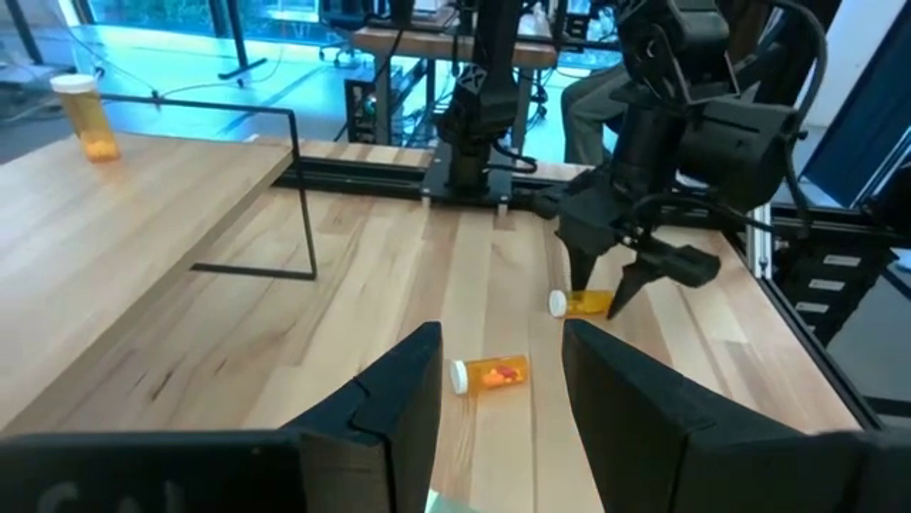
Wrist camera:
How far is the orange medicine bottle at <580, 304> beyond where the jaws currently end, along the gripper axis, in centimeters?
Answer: 33.6 centimeters
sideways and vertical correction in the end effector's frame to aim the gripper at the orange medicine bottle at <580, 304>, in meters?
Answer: right 0.112 meters, down 0.149 meters
